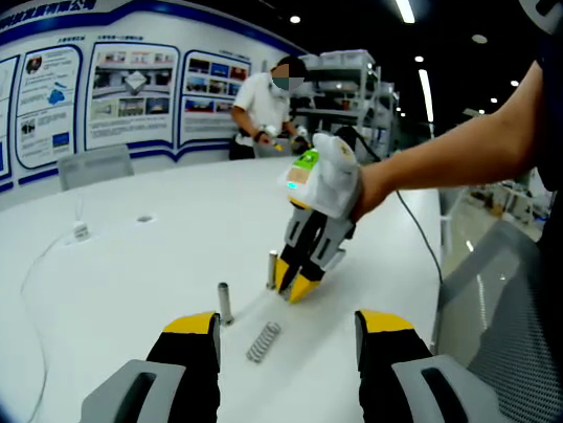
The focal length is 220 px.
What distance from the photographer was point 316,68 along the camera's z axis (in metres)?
2.22

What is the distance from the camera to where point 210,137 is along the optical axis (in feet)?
8.06

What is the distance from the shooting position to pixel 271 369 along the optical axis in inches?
7.18

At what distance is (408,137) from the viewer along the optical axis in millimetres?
4107

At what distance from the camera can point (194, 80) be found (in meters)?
2.00

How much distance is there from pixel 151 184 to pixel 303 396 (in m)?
0.84

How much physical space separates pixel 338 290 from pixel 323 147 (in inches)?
8.61

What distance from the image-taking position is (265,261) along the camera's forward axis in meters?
0.37

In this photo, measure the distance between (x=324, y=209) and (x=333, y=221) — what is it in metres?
0.04

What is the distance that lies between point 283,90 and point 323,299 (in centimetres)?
148.9

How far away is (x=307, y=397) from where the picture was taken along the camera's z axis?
0.499 ft

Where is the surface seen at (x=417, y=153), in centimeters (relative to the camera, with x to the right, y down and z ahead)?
(17.0, -7.3, 23.4)

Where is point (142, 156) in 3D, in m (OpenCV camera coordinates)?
(-1.402, -0.552, 1.878)

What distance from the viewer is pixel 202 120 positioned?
7.521 feet

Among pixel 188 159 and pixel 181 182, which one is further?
pixel 188 159

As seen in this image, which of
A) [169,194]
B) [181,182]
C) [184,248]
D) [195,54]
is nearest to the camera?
[184,248]

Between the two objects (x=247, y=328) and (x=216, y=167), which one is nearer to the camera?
(x=247, y=328)

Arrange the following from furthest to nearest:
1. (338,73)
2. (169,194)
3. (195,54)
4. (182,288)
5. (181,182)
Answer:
(338,73)
(195,54)
(181,182)
(169,194)
(182,288)

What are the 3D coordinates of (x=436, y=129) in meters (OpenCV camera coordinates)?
(3.408, -1.798, 3.749)

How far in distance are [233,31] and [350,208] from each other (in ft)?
9.75

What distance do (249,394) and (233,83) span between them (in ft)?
9.62

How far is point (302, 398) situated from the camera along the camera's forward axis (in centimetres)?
15.1

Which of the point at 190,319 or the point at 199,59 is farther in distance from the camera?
the point at 199,59
